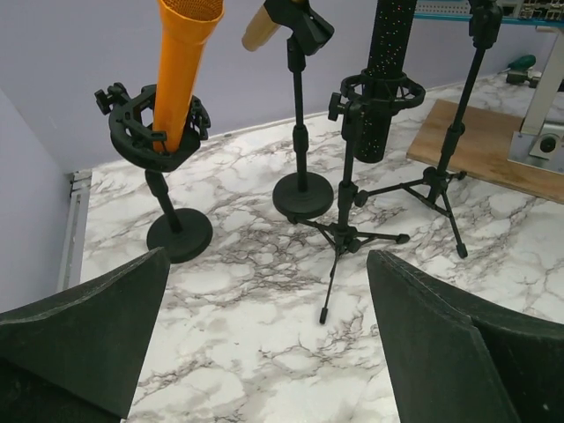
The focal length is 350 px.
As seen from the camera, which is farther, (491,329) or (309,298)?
(309,298)

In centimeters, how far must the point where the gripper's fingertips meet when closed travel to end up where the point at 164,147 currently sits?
27.8

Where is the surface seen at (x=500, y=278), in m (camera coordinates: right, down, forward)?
(0.314, 0.091, 0.497)

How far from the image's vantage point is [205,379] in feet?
1.413

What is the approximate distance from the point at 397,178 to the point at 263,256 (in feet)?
0.970

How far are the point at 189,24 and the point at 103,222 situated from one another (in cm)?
47.8

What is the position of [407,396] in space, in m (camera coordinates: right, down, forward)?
(0.038, 0.055, 0.104)

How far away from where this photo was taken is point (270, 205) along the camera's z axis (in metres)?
0.622

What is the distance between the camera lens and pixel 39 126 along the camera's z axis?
0.660m

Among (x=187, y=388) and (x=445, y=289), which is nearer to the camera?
(x=445, y=289)

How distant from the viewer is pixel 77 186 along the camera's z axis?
2.363ft

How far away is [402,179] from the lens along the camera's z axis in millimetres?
645

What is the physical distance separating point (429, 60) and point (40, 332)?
0.921 metres

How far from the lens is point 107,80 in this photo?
2.099ft

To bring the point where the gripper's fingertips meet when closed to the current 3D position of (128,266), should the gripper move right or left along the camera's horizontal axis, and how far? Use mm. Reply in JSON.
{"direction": "left", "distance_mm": 48}

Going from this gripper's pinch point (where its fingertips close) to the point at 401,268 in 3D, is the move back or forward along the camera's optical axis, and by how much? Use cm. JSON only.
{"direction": "back", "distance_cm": 3.3}

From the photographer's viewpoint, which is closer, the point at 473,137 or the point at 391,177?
the point at 391,177

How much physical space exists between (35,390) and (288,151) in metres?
0.677

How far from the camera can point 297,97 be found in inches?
18.80

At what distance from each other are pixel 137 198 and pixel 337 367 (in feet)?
1.540

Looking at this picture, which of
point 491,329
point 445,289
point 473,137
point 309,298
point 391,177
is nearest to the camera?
point 491,329

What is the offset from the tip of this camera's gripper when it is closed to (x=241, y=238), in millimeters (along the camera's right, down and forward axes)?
(-64, 19, 428)

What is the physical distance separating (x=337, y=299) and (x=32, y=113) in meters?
0.648

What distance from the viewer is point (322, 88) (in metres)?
0.783

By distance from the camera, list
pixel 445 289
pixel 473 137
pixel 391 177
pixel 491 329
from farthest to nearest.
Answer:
1. pixel 473 137
2. pixel 391 177
3. pixel 445 289
4. pixel 491 329

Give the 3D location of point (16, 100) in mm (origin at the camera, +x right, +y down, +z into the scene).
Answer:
(-483, -209, 615)

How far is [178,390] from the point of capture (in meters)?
0.423
